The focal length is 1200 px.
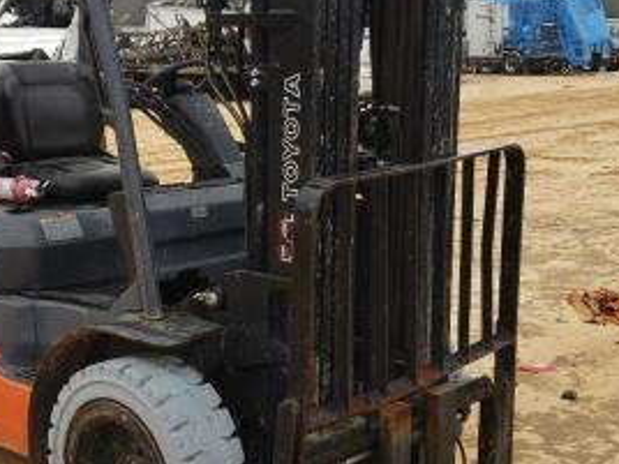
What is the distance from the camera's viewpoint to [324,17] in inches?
146

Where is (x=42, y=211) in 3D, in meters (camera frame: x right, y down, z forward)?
(-1.07, -0.08, 4.79)

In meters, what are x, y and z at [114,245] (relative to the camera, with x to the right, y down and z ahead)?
(-0.79, 0.06, 4.84)

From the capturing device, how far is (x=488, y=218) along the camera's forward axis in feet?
14.3

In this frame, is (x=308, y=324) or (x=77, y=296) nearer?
(x=308, y=324)

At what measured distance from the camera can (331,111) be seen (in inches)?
150

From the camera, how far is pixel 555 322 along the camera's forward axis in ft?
26.0

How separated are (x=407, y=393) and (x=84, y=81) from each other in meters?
2.14

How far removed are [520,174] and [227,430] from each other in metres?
1.40

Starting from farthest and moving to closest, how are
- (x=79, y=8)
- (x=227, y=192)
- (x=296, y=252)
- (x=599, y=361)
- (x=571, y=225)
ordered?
1. (x=571, y=225)
2. (x=599, y=361)
3. (x=227, y=192)
4. (x=79, y=8)
5. (x=296, y=252)

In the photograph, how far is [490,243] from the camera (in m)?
4.55

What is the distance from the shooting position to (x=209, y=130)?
17.7 feet

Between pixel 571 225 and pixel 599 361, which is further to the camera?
pixel 571 225

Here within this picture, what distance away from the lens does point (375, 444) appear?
3.99 meters

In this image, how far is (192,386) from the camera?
12.5ft

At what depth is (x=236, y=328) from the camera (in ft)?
13.0

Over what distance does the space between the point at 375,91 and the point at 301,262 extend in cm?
88

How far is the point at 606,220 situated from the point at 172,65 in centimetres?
797

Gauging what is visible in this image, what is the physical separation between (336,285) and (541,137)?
18.2 metres

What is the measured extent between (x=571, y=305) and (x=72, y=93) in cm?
433

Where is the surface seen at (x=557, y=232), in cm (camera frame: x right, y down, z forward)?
(237, 0, 1157)

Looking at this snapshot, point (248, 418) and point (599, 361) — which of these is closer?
point (248, 418)

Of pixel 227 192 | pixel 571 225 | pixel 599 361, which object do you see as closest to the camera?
pixel 227 192
